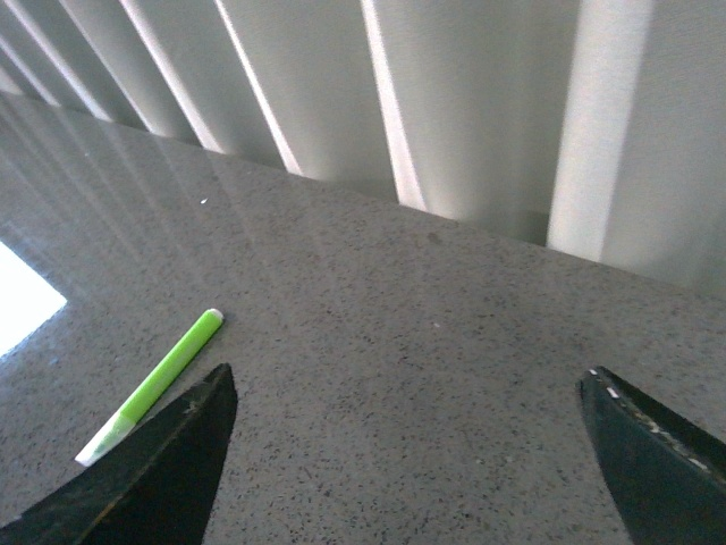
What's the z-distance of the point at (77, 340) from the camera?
The distance between the lens and the point at (77, 340) is 40.0 cm.

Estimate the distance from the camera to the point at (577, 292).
Looking through the camera, the point at (577, 292) is about 31.3 cm away.

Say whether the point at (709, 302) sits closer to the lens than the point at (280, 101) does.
yes

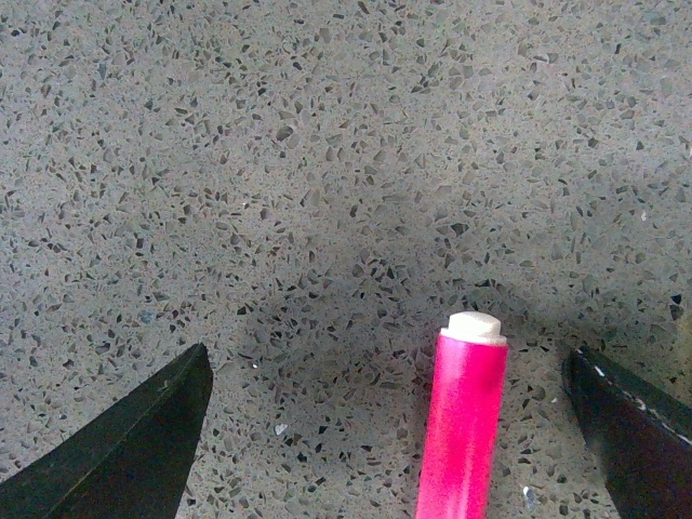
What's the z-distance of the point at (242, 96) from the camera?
The distance between the lens and the point at (242, 96) is 11.5 cm.

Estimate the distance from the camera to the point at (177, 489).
Looking through the camera, the point at (177, 489) is about 8.6 cm away.

